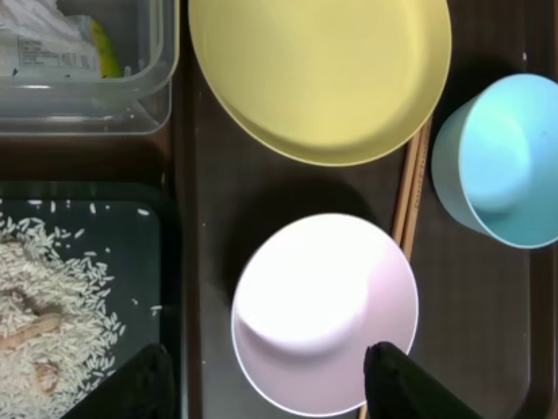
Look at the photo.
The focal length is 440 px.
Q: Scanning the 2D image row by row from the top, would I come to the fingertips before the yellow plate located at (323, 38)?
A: No
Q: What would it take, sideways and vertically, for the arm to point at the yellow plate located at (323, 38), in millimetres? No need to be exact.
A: Right by 41 millimetres; up by 46 millimetres
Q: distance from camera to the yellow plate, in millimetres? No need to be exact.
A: 305 millimetres
